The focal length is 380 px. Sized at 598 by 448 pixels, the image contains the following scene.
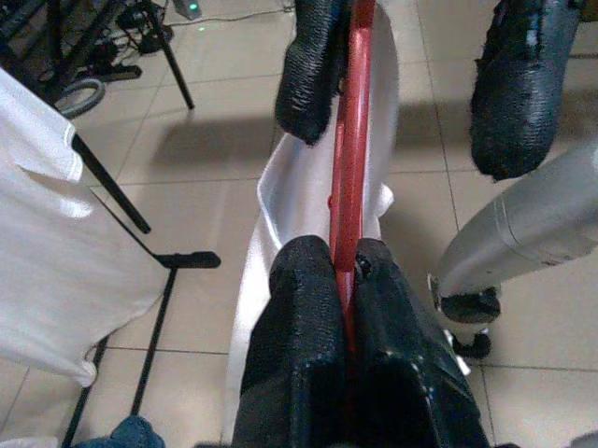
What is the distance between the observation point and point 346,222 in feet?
0.254

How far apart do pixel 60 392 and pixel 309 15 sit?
1153 millimetres

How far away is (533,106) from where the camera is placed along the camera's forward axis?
8.4cm

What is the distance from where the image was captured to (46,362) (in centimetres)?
82.3

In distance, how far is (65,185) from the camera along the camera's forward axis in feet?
2.069

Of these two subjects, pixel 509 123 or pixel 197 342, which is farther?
pixel 197 342

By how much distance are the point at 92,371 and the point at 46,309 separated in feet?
0.854

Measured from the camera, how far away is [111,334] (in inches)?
39.45

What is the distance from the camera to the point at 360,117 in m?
0.078

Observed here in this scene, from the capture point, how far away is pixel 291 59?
3.81 inches

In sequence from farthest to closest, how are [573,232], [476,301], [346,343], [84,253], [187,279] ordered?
[187,279] > [84,253] > [476,301] > [573,232] > [346,343]

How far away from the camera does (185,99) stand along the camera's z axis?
140.6cm

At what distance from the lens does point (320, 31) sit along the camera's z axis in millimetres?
94

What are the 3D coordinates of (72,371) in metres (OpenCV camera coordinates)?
(-0.539, 0.342, 0.894)

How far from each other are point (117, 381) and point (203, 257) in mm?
371

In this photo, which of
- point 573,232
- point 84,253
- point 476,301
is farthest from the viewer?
point 84,253

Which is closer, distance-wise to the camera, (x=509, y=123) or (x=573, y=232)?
(x=509, y=123)

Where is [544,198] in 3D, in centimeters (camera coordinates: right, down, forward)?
(24.2, -2.9, 37.3)

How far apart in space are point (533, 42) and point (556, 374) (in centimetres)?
92.5

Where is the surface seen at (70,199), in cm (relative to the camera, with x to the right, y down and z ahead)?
(-40.1, -4.9, 65.8)

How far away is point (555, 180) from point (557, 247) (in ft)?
0.248

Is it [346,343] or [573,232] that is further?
[573,232]
